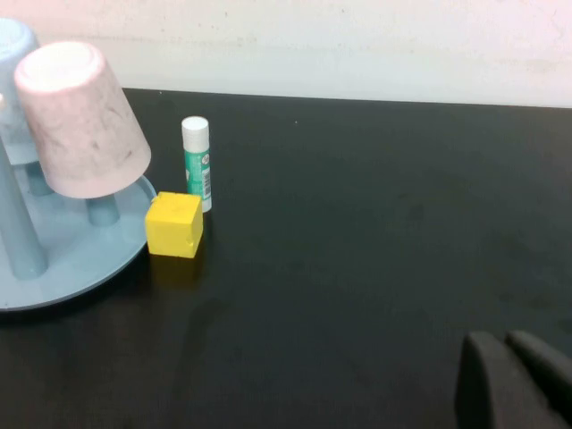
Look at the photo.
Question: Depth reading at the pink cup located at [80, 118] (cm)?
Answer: 31.2

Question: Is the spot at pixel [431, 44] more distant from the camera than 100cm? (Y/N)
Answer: N

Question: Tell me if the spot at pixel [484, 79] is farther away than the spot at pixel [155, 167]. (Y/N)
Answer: Y

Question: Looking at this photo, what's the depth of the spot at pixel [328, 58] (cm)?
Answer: 56.0

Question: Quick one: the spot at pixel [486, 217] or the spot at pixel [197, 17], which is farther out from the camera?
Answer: spot at pixel [197, 17]

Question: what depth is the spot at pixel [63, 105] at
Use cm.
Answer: 30.4

